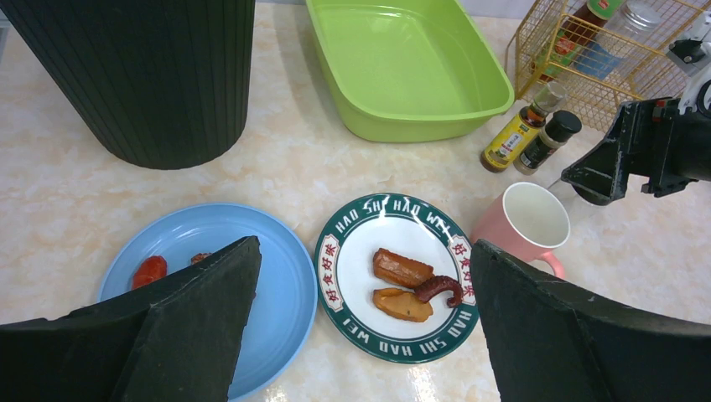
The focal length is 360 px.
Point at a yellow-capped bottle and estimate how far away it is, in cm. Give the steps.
Pixel: (505, 148)
Edges: (486, 169), (561, 85)
Size in pixels = √((561 − 486)² + (169 − 85)²) = 113 px
Actual size ≈ 15.1 cm
Distance from the camera = focal length × actual size ÷ size in pixels = 360 × 15.1 ÷ 113 = 48.1 cm
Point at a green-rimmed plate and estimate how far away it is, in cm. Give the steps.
Pixel: (393, 222)
Edges: (385, 193), (404, 362)
Size in pixels = √((404 − 385)² + (362 − 193)²) = 170 px
Actual size ≈ 19.6 cm
Distance from the camera = focal length × actual size ÷ size in pixels = 360 × 19.6 ÷ 170 = 41.5 cm
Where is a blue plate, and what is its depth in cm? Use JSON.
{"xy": [200, 228], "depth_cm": 39.1}
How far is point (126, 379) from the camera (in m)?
0.067
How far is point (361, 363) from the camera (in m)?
0.371
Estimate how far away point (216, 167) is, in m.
0.448
